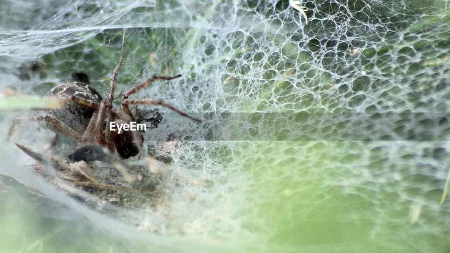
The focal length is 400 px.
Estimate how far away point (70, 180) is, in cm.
7.1
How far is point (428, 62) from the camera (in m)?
0.071
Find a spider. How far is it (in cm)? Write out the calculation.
Position in the image: (98, 114)
Edge pixels: (15, 119), (199, 120)
Size in pixels = √((199 - 15)² + (120 - 119)²) = 184 px
Actual size ≈ 3.3 cm
Depth = focal length × actual size / size in pixels = 400 × 3.3 / 184 = 7.2 cm
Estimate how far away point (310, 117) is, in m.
0.073
